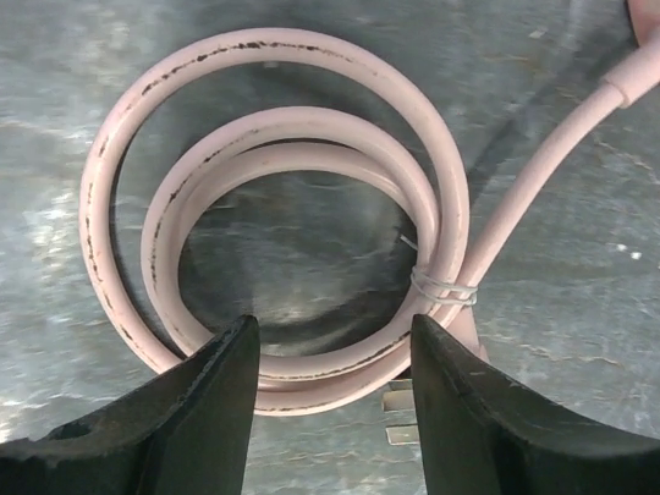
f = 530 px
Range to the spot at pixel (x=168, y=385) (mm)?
The camera is 95 millimetres from the spot at pixel (x=168, y=385).
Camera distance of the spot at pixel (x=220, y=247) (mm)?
Approximately 149 millimetres.
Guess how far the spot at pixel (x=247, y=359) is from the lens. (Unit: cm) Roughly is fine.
I'd say 13 centimetres.
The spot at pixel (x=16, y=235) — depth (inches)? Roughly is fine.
Approximately 5 inches.
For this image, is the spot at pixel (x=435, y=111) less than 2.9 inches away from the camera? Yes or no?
no
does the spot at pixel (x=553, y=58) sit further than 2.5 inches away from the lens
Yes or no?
yes
